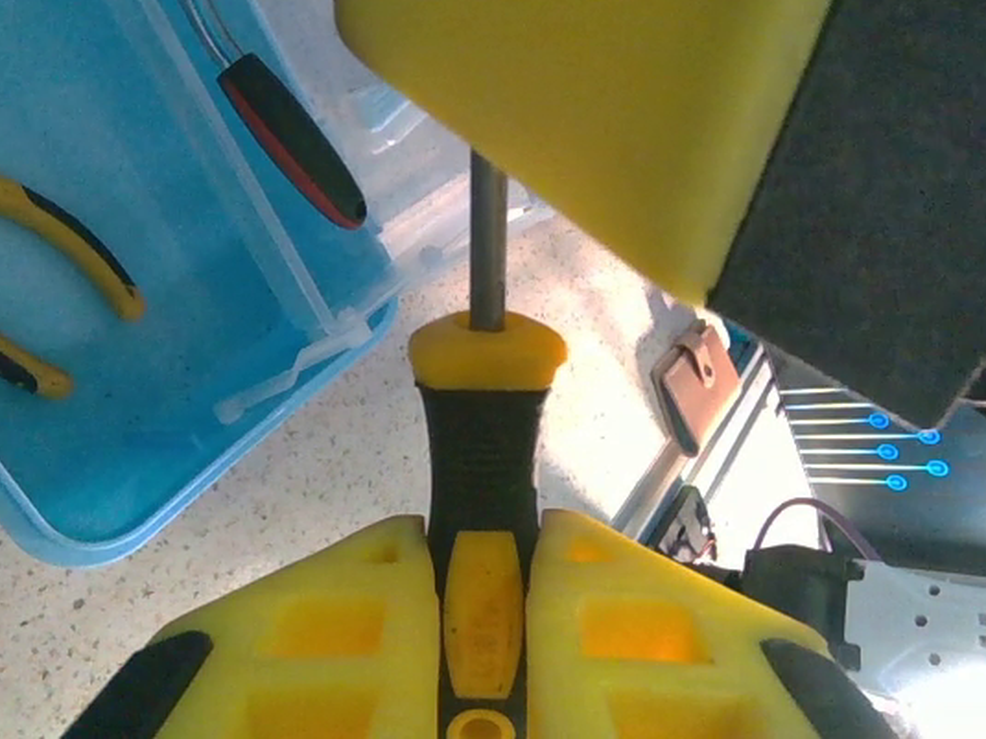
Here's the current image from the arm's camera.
Prompt: what length is the black handle at (290, 135)
(Unit: centimetres) Number only.
Response: 6.7

Prompt: depth check: the screwdriver at (485, 362) vs the tool kit box at (69, 89), which is farther
Response: tool kit box

Prompt: What is the Euclidean distance between the screwdriver at (485, 362) and the black handle at (290, 135) (centimetres)? Number only.
Response: 18.5

